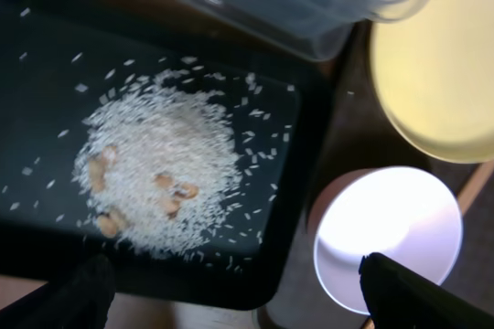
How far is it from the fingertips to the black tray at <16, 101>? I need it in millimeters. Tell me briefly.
From the end effector fingertips to the black tray at <16, 101> it is 213 mm.
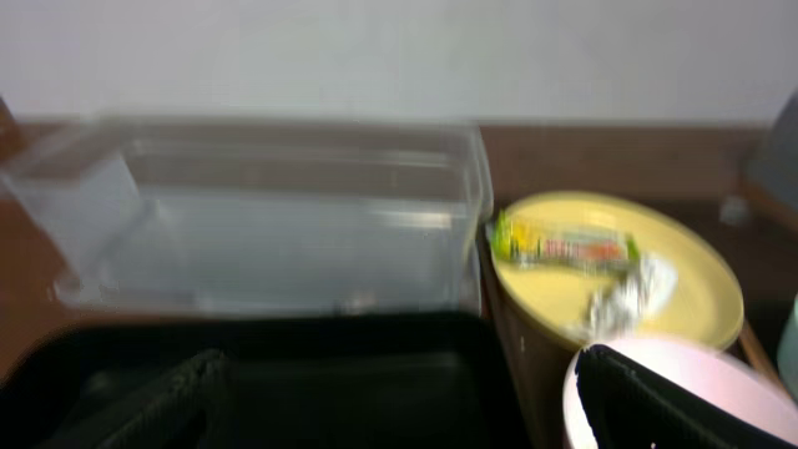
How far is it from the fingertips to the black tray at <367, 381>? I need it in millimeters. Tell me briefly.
From the end effector fingertips to the black tray at <367, 381> it is 177 mm.
